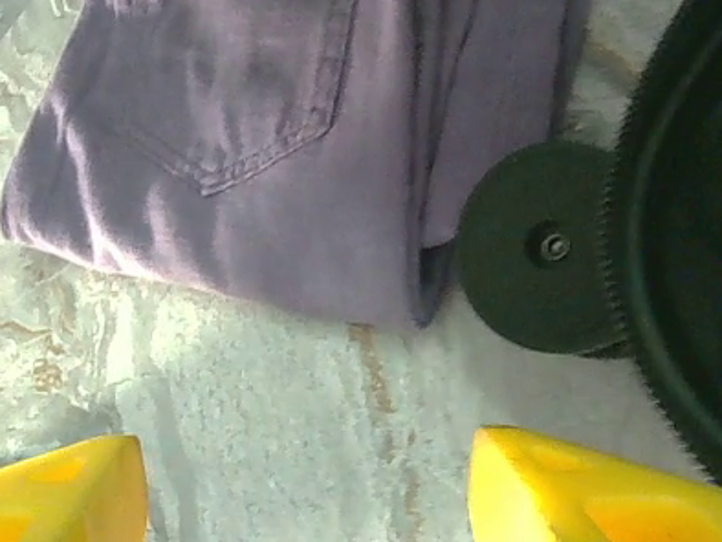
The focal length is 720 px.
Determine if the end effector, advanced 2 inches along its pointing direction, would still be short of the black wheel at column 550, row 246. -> yes
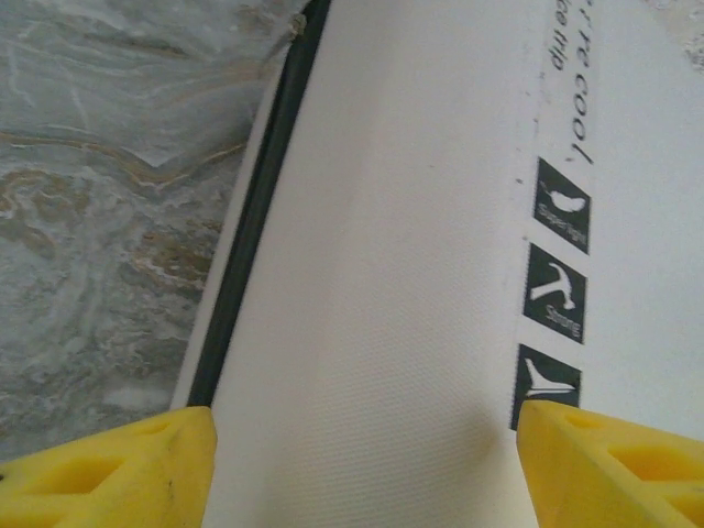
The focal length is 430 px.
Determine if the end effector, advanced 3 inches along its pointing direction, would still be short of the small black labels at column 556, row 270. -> no
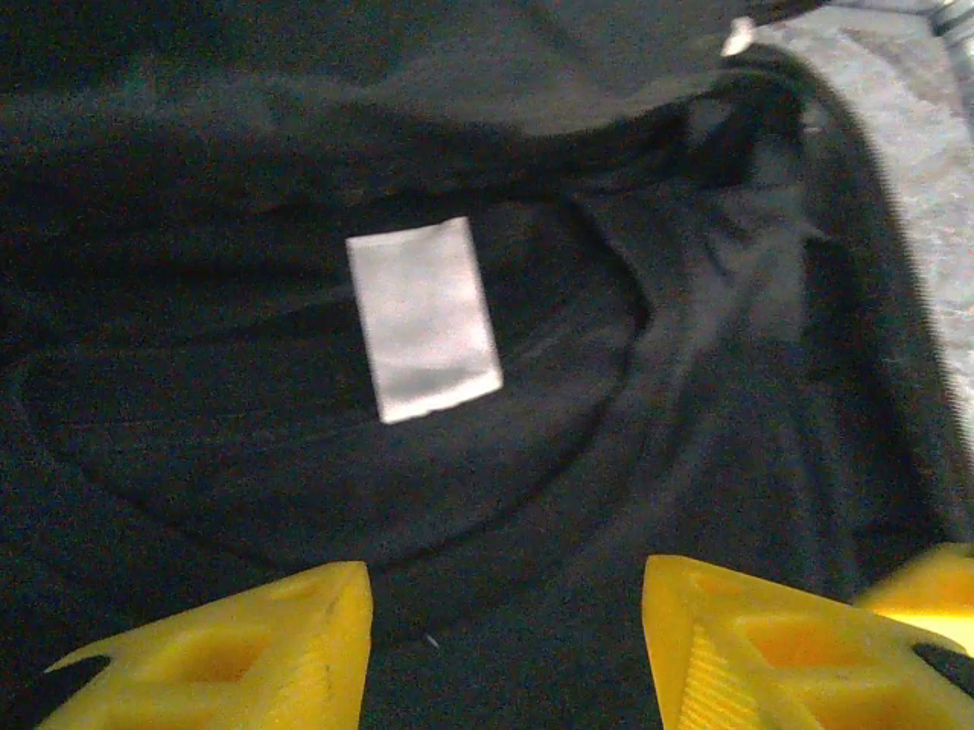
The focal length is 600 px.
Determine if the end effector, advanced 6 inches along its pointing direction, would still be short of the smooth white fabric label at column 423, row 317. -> no
